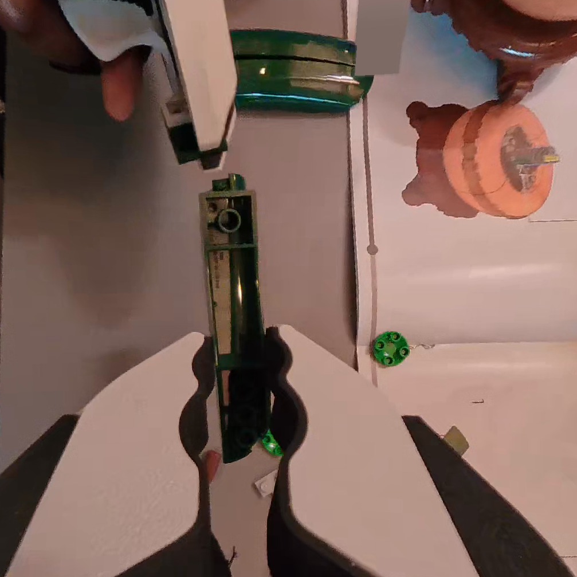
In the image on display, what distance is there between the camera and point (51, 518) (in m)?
0.06

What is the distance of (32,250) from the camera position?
0.22 metres

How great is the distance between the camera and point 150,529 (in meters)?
0.06

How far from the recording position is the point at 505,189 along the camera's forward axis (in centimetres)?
23.9

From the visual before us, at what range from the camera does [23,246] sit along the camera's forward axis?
217 millimetres

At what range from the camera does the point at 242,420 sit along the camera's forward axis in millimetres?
136

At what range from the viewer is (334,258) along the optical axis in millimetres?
228

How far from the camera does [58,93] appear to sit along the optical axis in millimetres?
236
